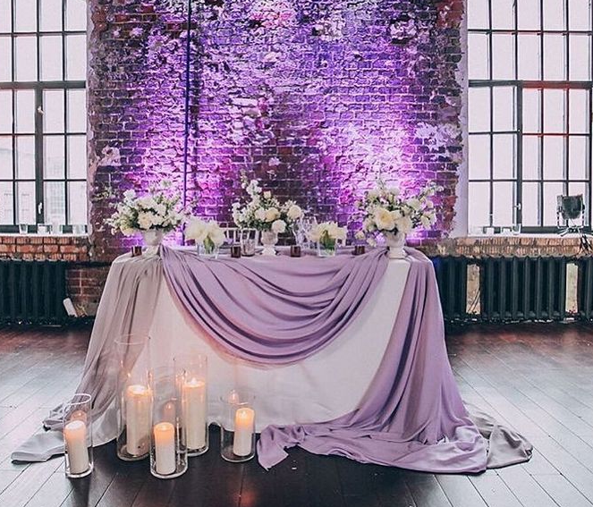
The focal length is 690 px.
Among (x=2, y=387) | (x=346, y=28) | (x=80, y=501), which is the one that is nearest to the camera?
(x=80, y=501)

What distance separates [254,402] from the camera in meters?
3.63

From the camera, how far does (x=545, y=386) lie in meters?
4.59

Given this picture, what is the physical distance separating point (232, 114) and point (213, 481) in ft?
13.7

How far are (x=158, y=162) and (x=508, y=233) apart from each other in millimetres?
3578

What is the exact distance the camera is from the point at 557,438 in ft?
11.9

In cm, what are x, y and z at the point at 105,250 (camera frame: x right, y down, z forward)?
(-186, -3, 671)

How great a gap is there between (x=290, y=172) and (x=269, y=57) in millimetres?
1083

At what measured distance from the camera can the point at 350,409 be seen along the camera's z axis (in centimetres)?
371

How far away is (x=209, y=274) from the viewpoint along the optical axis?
3.75 metres

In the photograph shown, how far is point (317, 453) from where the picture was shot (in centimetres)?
338

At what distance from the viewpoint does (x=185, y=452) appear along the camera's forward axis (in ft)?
10.4

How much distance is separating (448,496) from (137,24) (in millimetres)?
5286

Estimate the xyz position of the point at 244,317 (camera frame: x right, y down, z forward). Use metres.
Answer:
(-0.28, 0.35, 3.71)

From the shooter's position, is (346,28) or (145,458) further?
(346,28)

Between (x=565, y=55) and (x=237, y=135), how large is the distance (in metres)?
3.59

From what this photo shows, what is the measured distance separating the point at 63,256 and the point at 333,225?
3.77 meters

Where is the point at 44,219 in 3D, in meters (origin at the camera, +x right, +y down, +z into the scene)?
(-2.65, -0.36, 7.23)

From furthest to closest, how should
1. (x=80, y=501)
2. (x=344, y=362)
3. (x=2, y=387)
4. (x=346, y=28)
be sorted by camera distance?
(x=346, y=28) → (x=2, y=387) → (x=344, y=362) → (x=80, y=501)

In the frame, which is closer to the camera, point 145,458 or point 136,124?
point 145,458

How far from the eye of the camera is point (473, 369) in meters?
5.04

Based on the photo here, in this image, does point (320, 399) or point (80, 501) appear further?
point (320, 399)

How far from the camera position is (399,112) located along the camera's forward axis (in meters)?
6.54
